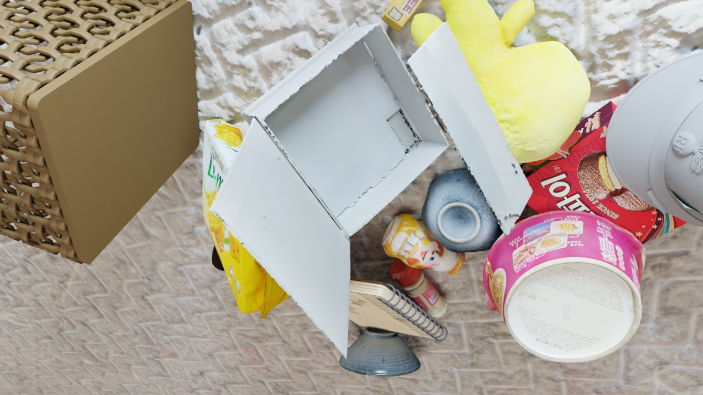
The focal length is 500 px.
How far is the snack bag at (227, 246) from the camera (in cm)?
62.4
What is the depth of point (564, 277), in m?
0.531
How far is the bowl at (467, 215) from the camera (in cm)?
60.6
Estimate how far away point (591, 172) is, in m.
0.543
